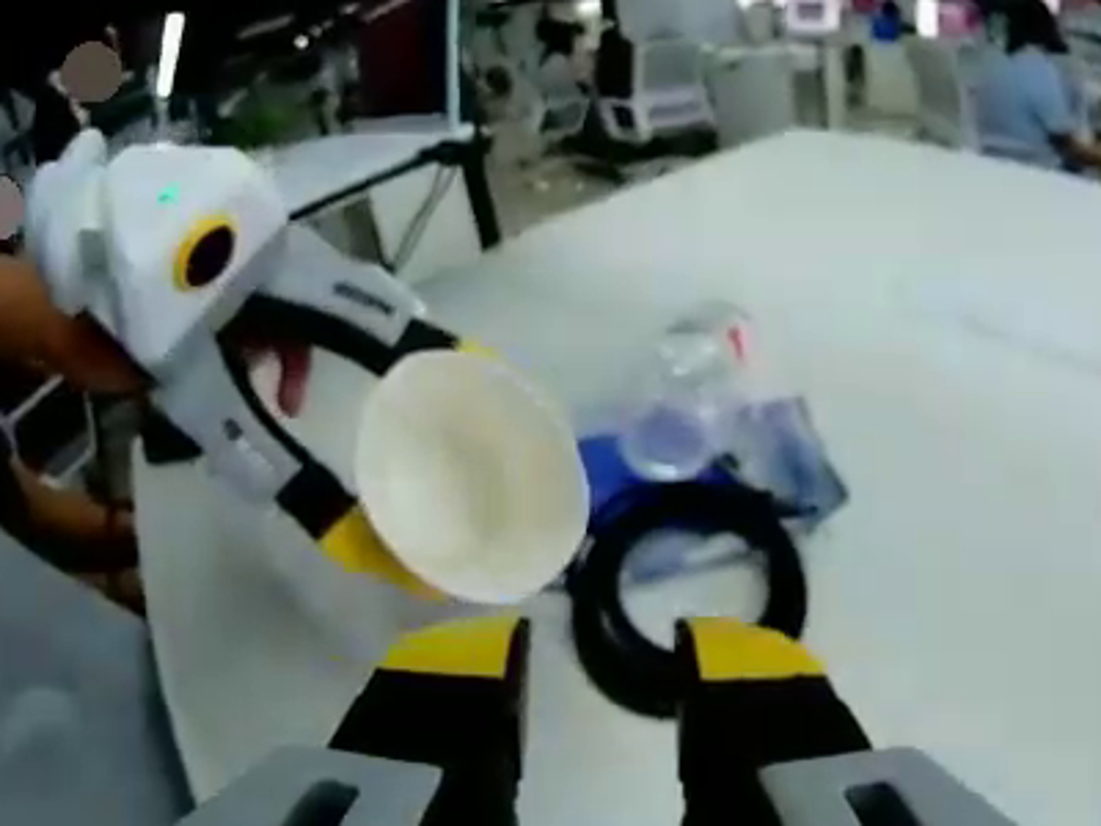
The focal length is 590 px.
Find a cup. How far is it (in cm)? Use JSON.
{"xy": [474, 480], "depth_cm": 18.4}
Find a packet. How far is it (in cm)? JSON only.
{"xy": [785, 458], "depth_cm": 28.4}
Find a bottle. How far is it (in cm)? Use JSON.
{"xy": [683, 414], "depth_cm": 28.9}
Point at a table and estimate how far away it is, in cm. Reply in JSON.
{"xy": [1063, 519], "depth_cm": 22.2}
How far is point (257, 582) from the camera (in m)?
0.285
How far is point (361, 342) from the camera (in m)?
0.208
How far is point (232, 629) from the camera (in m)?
0.255
